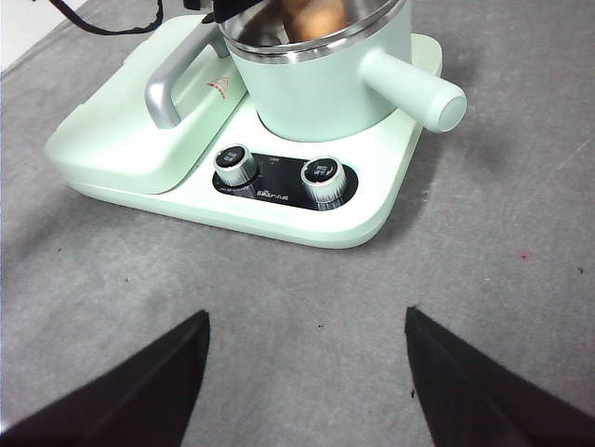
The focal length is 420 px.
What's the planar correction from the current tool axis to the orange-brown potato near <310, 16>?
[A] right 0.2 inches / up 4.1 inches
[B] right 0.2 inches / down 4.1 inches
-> A
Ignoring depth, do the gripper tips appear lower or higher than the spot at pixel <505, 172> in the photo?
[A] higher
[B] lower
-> B
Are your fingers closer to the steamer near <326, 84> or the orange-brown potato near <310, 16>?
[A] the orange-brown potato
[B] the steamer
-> B
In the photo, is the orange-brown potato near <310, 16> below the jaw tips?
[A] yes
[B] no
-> B
